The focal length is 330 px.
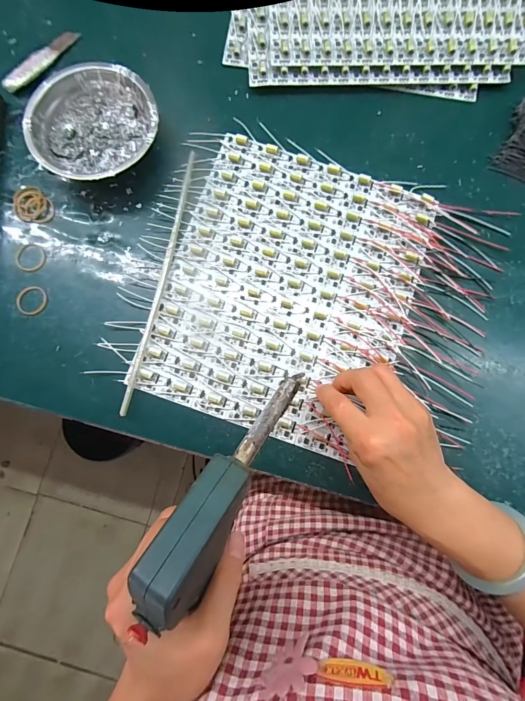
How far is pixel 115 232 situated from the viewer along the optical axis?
0.344 m

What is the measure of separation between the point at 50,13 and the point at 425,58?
17.11 inches

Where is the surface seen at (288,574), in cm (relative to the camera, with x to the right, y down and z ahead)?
(2.5, 22.0, 32.2)

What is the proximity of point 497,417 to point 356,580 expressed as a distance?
0.676 ft

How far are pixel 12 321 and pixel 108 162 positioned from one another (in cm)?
19.2

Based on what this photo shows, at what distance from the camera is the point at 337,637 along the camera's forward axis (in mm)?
213

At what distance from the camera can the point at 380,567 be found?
0.321 m

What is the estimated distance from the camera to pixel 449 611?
11.87 inches

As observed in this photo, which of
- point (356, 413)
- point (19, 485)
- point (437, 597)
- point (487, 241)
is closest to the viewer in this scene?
point (356, 413)

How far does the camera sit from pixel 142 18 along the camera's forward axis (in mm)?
384

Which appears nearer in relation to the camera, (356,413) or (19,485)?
(356,413)

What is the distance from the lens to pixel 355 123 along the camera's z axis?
0.368m

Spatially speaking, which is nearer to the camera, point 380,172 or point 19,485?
point 380,172

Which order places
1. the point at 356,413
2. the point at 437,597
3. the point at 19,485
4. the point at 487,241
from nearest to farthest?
the point at 356,413 → the point at 437,597 → the point at 487,241 → the point at 19,485

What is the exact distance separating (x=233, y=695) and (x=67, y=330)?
12.38 inches

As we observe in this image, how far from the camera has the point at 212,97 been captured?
1.207ft

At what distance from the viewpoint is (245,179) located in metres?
0.351

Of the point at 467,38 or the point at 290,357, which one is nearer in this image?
the point at 290,357

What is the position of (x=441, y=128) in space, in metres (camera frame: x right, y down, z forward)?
(0.202, -0.250, 0.371)

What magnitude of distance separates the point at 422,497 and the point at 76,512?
1.090 metres

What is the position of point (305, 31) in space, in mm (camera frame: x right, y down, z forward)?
(47, -346, 356)

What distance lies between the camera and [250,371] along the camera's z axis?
1.053ft

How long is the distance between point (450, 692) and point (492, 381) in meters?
0.244
